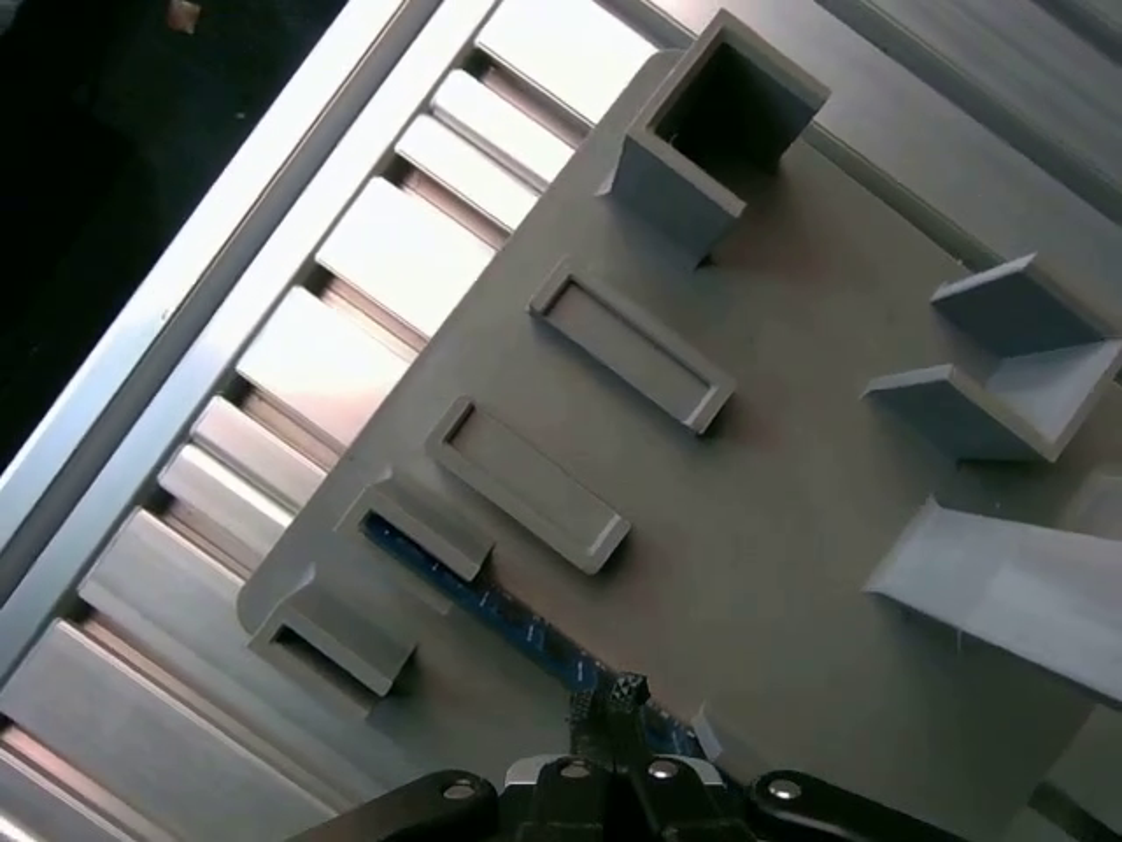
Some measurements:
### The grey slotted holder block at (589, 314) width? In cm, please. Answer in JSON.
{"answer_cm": 1.8}

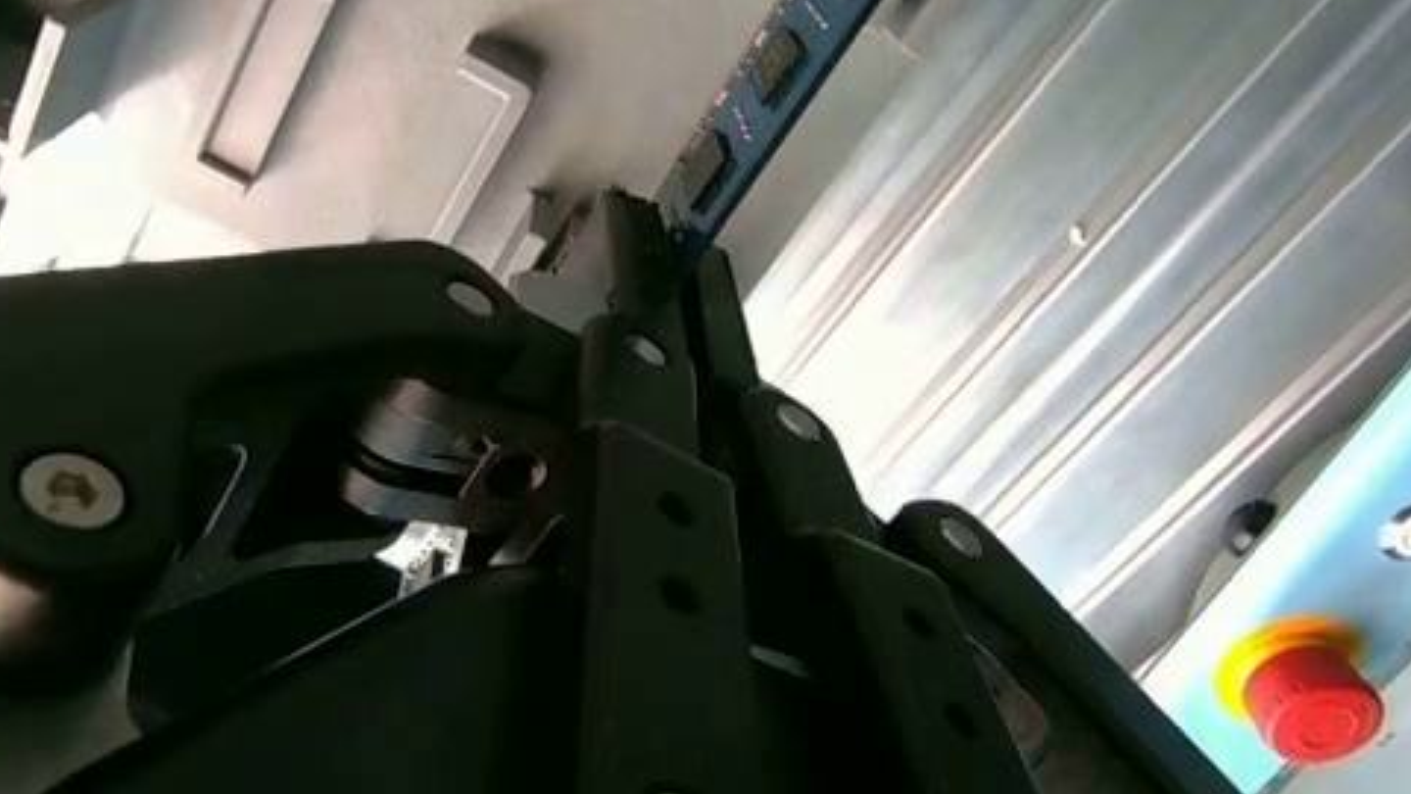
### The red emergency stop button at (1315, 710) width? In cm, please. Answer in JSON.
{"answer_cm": 2.8}

